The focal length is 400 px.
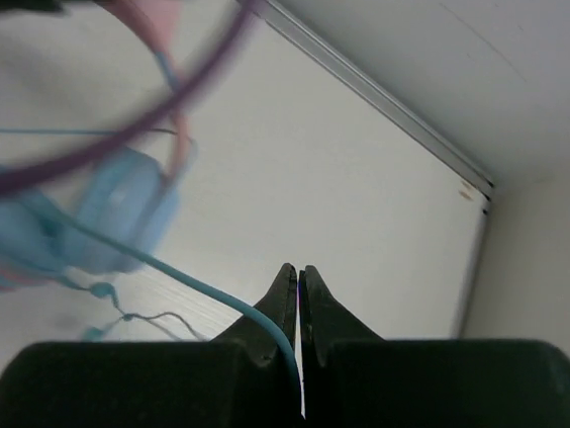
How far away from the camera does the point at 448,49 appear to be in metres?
0.545

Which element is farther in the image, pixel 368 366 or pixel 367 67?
pixel 367 67

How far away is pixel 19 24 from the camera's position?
0.409m

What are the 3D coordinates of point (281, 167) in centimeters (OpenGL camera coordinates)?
(-0.4, 6.0, -51.6)

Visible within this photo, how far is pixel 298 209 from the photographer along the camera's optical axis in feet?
1.698

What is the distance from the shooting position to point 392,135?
24.04 inches

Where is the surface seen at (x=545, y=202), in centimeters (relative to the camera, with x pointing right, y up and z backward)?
(44.3, 1.9, -65.2)

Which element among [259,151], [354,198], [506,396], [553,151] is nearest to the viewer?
[506,396]

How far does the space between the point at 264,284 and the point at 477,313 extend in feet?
1.333

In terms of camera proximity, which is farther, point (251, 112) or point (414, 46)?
point (414, 46)

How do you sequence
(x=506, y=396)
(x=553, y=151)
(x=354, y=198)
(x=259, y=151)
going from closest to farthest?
1. (x=506, y=396)
2. (x=259, y=151)
3. (x=354, y=198)
4. (x=553, y=151)

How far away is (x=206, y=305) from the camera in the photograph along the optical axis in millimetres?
448

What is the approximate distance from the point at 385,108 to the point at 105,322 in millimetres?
494

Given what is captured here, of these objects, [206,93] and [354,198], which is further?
[354,198]

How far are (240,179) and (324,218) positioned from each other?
0.415 feet

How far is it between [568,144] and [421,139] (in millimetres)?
226

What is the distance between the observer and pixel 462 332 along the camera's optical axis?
0.653 meters

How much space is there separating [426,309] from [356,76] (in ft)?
1.222

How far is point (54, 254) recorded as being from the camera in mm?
259

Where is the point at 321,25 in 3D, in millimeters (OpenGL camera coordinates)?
(56, 285, -595)

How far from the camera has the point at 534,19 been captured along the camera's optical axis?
464 mm

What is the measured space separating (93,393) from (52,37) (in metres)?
0.493

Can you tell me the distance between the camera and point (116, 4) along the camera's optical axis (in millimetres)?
238
